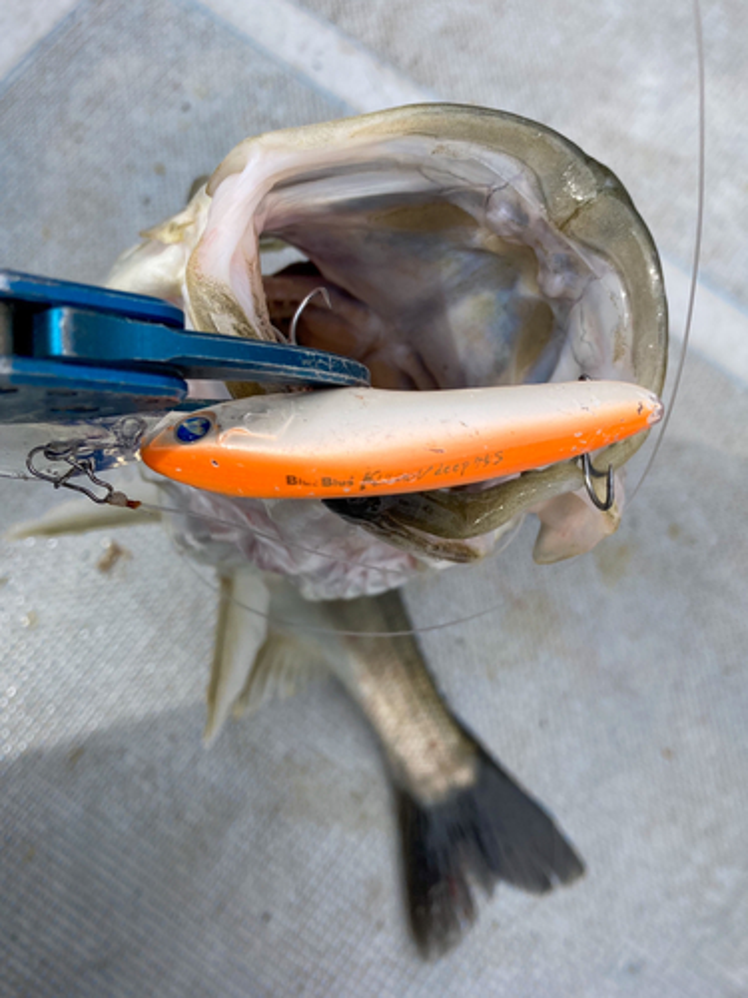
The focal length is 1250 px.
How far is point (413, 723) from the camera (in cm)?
42.3
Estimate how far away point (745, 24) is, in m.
0.458
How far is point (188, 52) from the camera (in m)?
0.423
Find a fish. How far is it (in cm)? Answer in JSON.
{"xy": [423, 320], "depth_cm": 31.2}
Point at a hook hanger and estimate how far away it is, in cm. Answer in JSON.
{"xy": [76, 470], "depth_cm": 24.4}
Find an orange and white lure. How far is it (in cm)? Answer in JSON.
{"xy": [393, 438], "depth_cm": 22.2}
